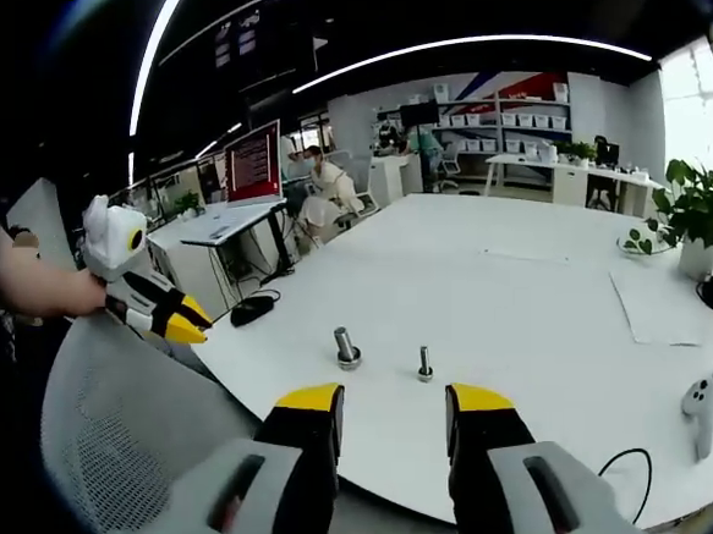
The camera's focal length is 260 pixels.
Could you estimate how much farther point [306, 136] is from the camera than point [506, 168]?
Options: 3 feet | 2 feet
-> 3 feet
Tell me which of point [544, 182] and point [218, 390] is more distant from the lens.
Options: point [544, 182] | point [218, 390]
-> point [544, 182]
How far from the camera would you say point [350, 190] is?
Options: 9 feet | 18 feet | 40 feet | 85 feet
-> 9 feet
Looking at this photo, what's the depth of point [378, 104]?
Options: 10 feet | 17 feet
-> 17 feet
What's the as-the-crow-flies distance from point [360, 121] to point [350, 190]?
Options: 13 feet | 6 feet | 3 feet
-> 13 feet
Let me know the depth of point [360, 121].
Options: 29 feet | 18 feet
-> 18 feet
